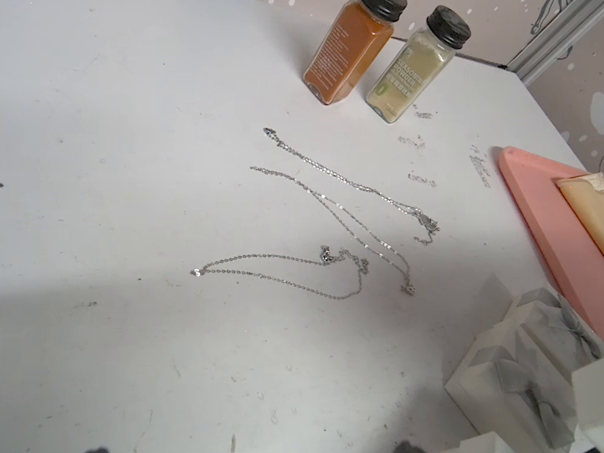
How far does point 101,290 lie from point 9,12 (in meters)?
0.23

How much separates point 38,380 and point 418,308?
274 millimetres

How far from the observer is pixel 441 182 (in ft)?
1.53

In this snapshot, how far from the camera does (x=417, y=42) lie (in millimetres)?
420

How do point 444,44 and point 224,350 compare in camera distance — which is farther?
point 444,44

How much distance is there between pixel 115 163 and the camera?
0.873ft

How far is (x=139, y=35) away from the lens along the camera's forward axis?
0.34 m

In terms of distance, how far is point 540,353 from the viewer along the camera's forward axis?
331 mm

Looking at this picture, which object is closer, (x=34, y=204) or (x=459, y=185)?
(x=34, y=204)

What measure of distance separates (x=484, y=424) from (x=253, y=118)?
28.6 cm

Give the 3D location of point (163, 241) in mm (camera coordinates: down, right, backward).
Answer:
(9, -91, -254)

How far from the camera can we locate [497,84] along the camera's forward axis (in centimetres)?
71.3

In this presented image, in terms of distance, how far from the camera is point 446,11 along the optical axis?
0.42 metres

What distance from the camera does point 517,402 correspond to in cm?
28.8

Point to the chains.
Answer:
(326, 257)

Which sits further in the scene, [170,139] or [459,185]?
[459,185]

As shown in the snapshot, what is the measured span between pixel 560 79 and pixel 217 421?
838mm

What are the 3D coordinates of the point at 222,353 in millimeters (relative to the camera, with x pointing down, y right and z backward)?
(71, -48, -237)
